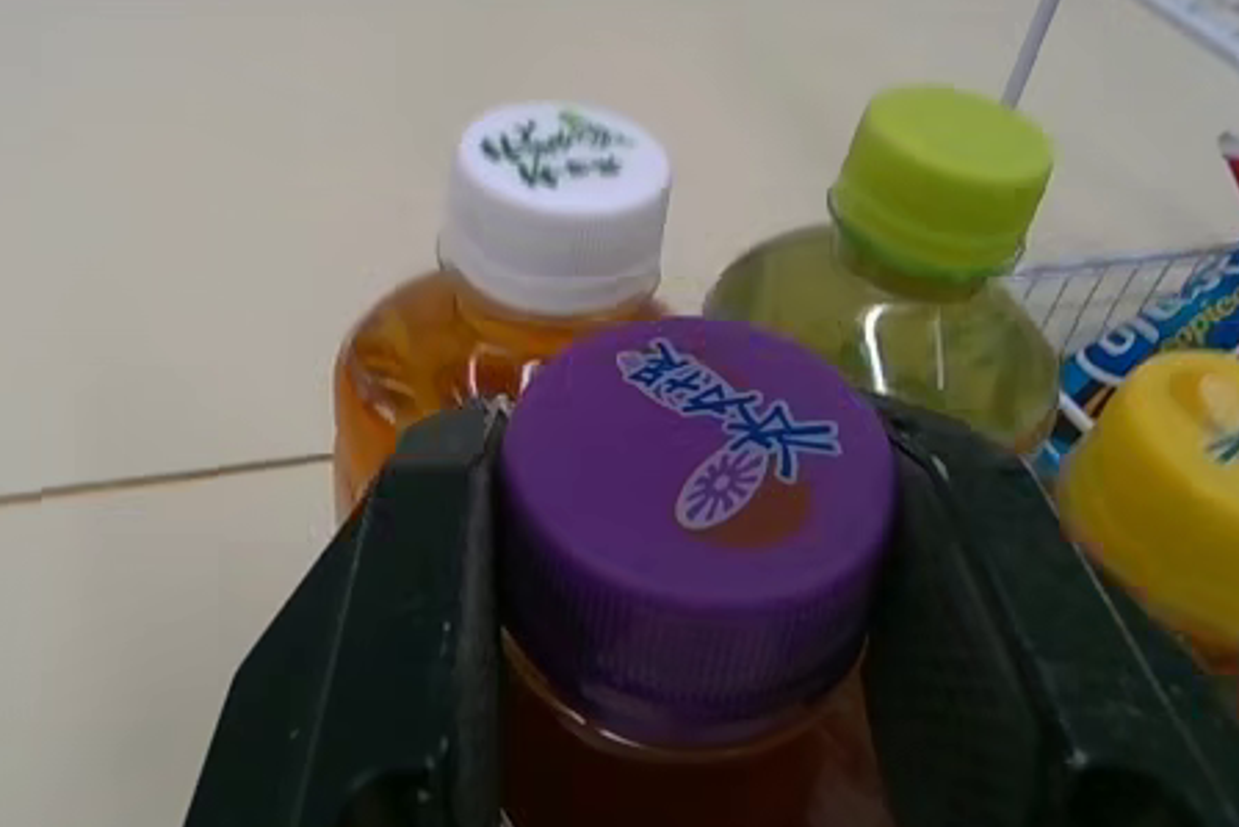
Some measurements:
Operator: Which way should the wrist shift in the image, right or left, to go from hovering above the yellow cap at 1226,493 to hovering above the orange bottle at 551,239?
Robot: left
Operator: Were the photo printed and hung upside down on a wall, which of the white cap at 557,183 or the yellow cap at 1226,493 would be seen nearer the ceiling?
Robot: the yellow cap
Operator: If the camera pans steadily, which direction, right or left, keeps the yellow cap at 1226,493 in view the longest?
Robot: right
